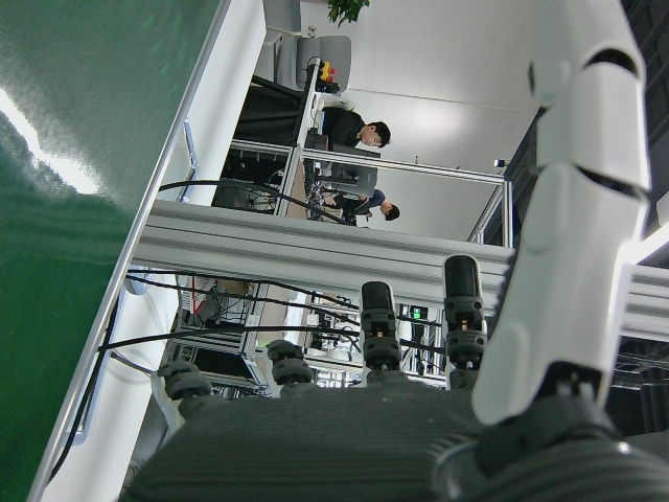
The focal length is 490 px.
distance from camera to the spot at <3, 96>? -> About 0.172 meters.
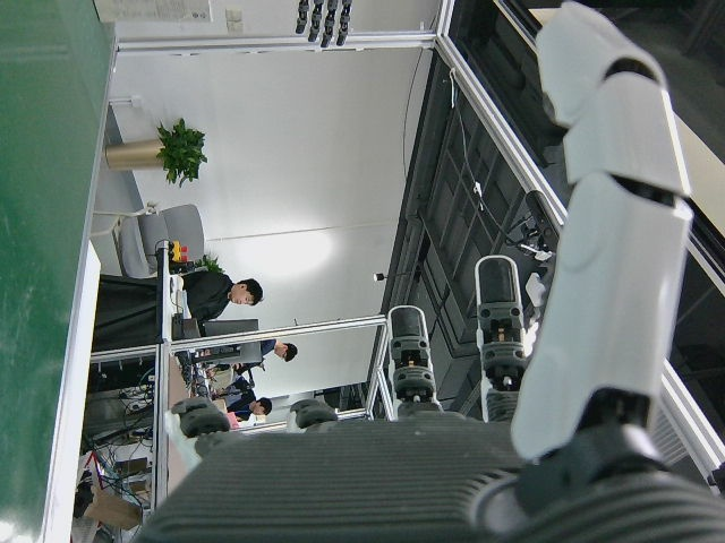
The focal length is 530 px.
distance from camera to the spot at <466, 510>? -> About 0.089 meters.
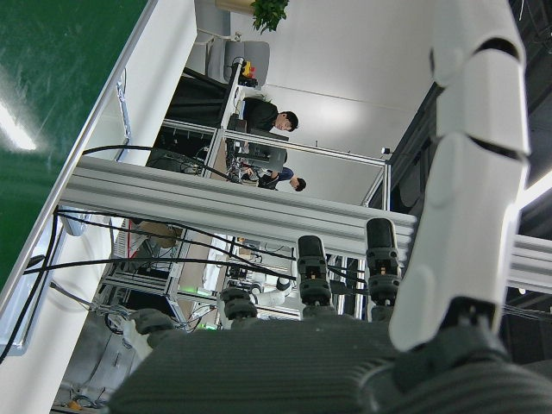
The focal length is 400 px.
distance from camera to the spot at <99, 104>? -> About 0.368 meters.
